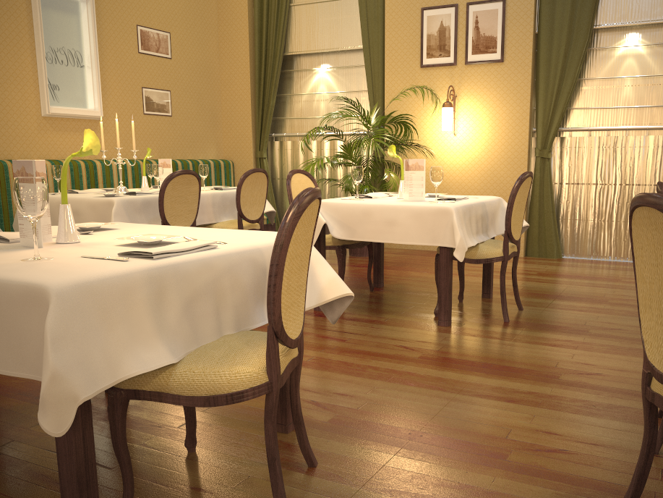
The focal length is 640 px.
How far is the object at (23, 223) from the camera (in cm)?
207.7
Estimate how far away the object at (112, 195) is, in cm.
477.6
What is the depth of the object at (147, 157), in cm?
560.3
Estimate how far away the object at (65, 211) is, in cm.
212.6
